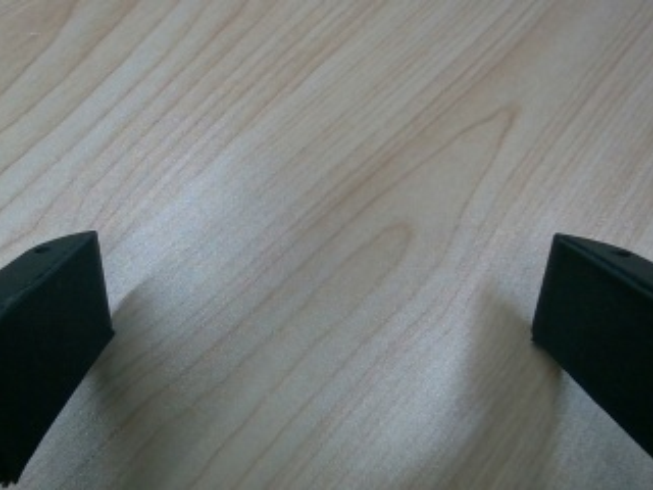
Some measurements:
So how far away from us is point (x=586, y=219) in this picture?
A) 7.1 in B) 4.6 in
B)
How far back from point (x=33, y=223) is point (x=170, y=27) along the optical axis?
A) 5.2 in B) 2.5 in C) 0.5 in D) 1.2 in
D)
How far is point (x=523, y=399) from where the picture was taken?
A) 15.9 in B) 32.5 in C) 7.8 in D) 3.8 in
D)
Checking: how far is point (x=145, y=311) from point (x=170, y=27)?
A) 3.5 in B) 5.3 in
A)
